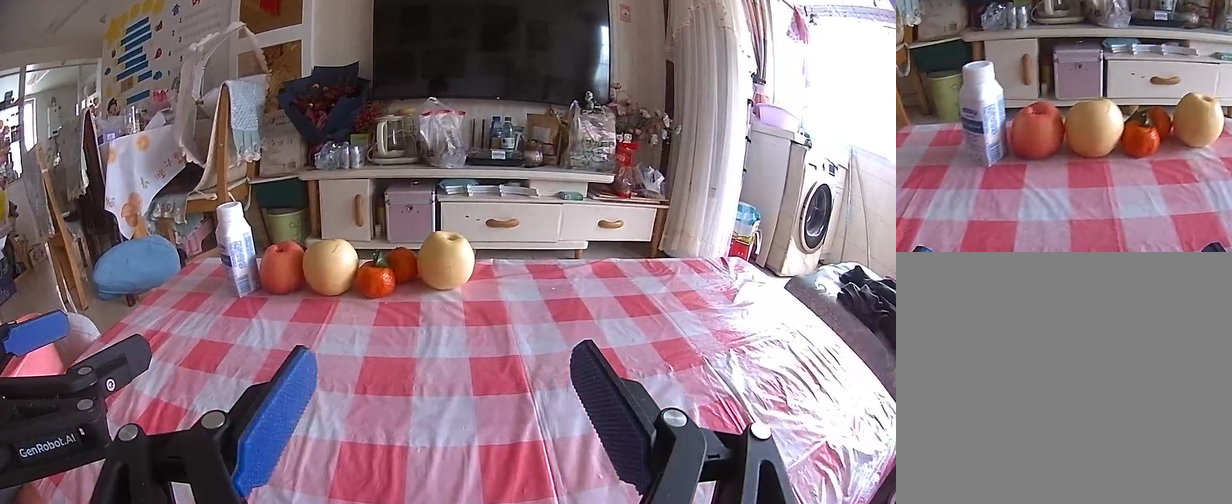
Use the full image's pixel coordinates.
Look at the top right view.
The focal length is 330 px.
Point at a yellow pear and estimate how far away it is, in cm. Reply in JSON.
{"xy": [1094, 128], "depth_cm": 41.7}
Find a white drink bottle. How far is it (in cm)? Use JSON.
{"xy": [983, 114], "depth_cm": 39.6}
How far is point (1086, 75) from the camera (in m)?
1.405
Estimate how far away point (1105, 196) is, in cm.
37.8
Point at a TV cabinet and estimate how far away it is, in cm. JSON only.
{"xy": [1122, 71], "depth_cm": 142.7}
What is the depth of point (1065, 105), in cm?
150.6
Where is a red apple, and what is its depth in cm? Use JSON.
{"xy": [1038, 131], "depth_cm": 42.1}
